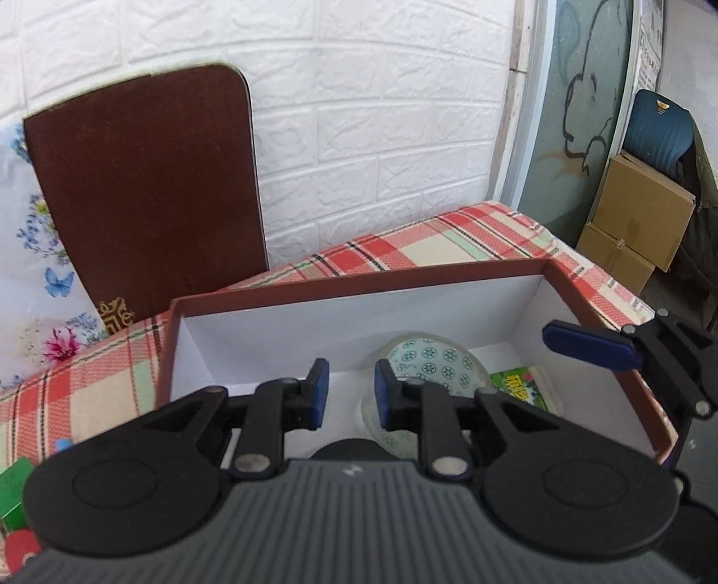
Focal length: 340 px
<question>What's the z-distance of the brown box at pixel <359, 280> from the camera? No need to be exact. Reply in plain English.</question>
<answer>The scene depth at the brown box at pixel <359, 280> is 207 mm.</answer>
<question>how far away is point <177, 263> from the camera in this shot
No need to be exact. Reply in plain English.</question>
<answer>The distance from the camera to point <177, 263> is 305 mm.</answer>
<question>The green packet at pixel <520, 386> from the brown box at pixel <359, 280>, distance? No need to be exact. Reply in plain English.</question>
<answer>The distance of the green packet at pixel <520, 386> from the brown box at pixel <359, 280> is about 162 mm.</answer>
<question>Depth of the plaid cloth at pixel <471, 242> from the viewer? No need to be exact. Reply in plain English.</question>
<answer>In this image, the depth of the plaid cloth at pixel <471, 242> is roughly 424 mm.</answer>
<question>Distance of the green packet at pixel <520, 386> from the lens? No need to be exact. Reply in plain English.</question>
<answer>From the lens, the green packet at pixel <520, 386> is about 241 mm away.</answer>
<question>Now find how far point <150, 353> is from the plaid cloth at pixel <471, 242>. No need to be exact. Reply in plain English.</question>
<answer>The actual distance between the plaid cloth at pixel <471, 242> and point <150, 353> is close to 400 mm.</answer>
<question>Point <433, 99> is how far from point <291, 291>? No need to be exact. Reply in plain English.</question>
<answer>The vector from point <291, 291> to point <433, 99> has a length of 369 mm.</answer>
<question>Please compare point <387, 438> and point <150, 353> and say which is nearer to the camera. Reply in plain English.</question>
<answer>Between point <387, 438> and point <150, 353>, the one that comes first in depth is point <387, 438>.</answer>
